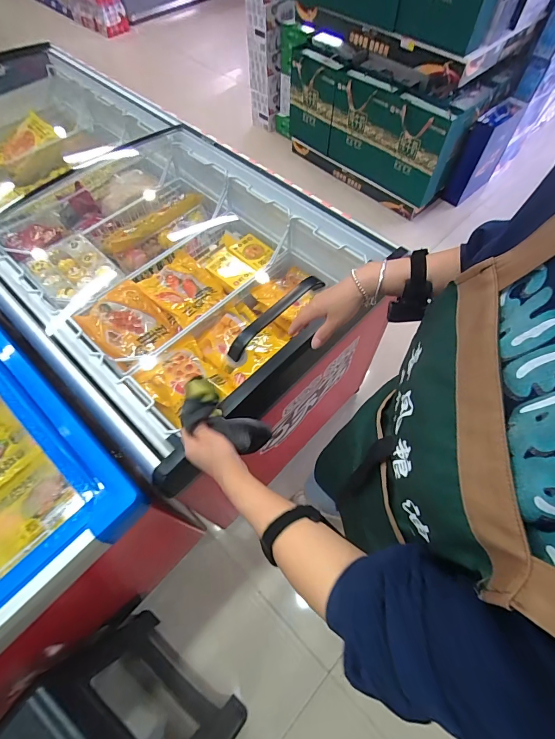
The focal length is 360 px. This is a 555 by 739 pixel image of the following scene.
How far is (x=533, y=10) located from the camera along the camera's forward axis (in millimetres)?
1727

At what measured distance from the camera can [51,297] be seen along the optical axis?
96.8 centimetres

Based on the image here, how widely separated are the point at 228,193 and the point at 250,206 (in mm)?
97

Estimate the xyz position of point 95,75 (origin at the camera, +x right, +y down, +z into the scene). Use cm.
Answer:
(-65.2, -105.4, 130.7)

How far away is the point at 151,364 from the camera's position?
945 millimetres

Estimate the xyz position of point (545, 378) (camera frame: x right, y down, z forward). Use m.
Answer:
(0.160, 0.005, 0.215)

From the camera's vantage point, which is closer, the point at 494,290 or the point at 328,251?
the point at 494,290

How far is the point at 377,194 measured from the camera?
2.19 meters

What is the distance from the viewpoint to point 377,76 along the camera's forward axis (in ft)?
6.63

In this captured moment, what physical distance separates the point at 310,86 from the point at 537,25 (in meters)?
1.16

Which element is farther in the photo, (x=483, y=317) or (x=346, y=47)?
(x=346, y=47)

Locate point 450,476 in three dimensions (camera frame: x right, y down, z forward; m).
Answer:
(0.117, 0.072, 0.243)

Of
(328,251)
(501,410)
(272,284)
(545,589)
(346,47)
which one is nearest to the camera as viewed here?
(545,589)

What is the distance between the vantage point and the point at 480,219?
2347 millimetres

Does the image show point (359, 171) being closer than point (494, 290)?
No

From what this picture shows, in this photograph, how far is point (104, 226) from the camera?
1.24 metres

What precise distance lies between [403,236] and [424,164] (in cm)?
49.2

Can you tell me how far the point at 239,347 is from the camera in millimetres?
744

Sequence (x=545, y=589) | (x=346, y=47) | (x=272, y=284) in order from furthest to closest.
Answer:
(x=346, y=47), (x=272, y=284), (x=545, y=589)

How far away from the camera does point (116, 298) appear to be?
1.04 m

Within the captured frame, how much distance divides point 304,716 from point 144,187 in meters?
1.91

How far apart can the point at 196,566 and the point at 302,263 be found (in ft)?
3.68

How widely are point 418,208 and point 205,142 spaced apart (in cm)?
149.9
